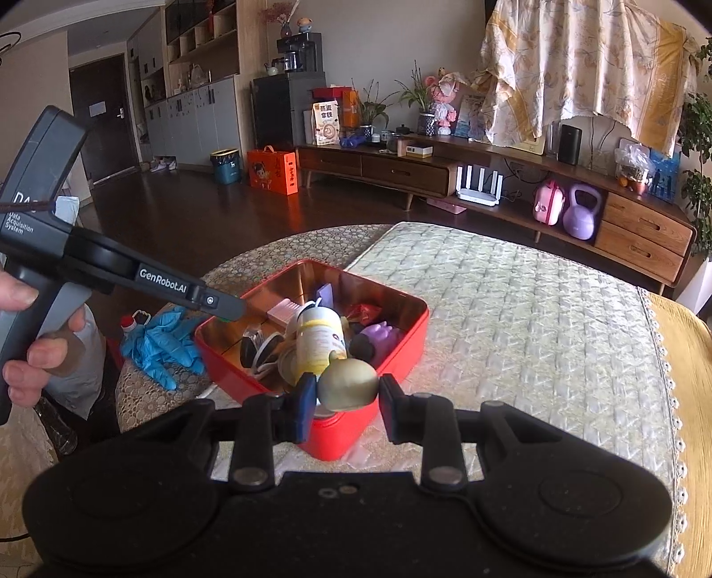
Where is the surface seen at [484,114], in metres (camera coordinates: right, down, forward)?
(0.746, -1.041, 1.502)

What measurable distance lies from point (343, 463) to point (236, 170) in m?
2.88

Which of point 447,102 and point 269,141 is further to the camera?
point 269,141

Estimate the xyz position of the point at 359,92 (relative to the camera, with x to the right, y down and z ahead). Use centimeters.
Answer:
(7.2, -149.6, 201.5)

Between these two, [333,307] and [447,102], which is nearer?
[333,307]

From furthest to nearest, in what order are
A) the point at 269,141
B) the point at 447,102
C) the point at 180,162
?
the point at 180,162 → the point at 269,141 → the point at 447,102

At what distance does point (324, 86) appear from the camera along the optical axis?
2.12m

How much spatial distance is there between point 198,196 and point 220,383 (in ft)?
8.74

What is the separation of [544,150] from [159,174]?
413.1cm

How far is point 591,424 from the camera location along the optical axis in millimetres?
265

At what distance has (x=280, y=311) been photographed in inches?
16.27

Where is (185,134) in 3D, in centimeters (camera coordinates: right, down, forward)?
(-185.4, -191.4, 308.4)

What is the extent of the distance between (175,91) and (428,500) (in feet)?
14.53

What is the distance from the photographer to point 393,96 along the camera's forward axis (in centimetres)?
187.7

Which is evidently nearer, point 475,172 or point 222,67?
point 475,172

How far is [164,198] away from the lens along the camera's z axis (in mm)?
2613

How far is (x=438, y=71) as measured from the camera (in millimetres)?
1585

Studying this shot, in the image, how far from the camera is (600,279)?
1.575 ft

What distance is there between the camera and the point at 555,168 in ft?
4.15

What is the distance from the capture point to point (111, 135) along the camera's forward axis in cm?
364.0

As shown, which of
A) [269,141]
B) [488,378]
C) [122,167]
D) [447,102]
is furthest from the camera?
[122,167]

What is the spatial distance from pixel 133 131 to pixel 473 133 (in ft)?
16.27

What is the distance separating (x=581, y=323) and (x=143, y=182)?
4.34 m
